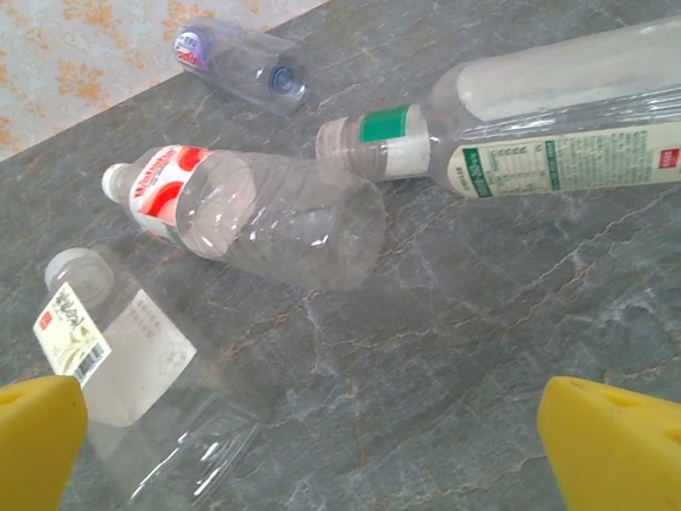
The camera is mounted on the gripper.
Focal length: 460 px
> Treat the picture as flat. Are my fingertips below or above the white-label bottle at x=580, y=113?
below
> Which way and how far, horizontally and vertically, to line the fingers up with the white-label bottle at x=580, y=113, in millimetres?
112 millimetres right; 32 millimetres up
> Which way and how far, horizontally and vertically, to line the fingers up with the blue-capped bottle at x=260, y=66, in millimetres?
37 millimetres left; 31 millimetres up
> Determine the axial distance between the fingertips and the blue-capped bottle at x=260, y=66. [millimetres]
286 millimetres
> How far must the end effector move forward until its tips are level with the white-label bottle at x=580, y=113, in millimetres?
121 millimetres
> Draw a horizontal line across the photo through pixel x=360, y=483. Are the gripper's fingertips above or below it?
above
